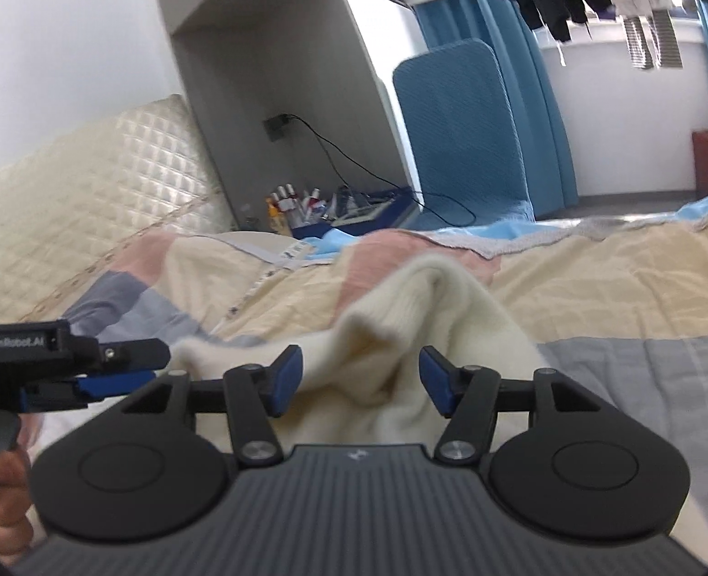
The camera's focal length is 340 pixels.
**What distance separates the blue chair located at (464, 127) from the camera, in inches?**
37.5 in.

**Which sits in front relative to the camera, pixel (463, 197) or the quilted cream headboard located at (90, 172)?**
The quilted cream headboard located at (90, 172).

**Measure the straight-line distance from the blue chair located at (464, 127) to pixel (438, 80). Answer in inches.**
6.9 in.

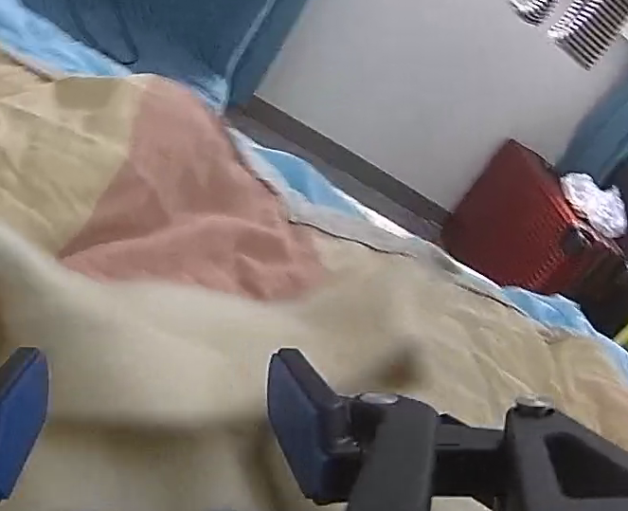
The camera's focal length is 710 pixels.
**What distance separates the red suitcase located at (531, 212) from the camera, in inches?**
83.0 in.

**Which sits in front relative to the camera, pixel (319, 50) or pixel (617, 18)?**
Pixel (617, 18).

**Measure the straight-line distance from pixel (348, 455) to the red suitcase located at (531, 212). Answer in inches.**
83.3 in.

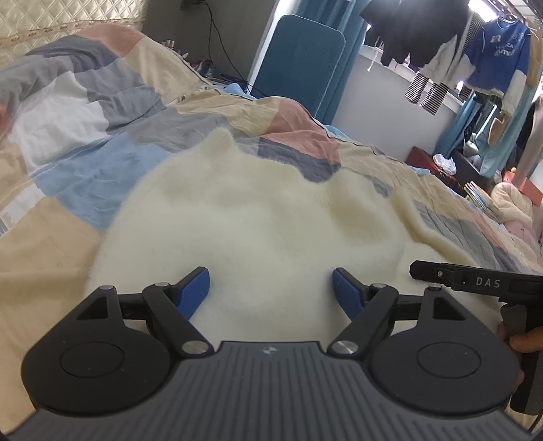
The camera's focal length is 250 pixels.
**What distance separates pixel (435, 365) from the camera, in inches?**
1.8 in.

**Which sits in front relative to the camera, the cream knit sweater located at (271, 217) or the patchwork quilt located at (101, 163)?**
The cream knit sweater.

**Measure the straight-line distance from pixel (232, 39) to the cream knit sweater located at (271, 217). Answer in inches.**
50.2 in.

